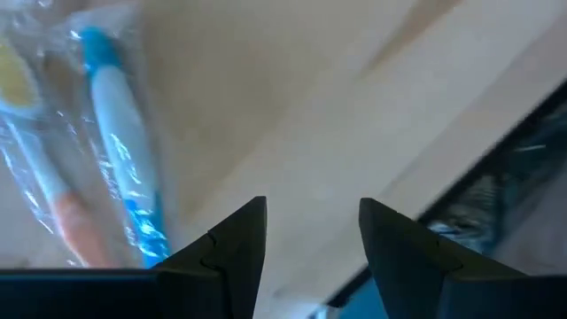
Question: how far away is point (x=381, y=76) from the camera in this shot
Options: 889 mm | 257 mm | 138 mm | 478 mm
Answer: 138 mm

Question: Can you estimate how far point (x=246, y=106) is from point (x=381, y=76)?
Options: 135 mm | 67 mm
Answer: 67 mm

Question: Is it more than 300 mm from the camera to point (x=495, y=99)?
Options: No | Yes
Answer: No

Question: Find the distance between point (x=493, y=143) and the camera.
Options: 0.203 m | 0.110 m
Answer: 0.203 m

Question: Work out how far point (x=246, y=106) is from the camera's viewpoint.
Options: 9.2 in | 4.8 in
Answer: 4.8 in

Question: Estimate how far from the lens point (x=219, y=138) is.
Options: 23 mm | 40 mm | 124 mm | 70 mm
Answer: 124 mm

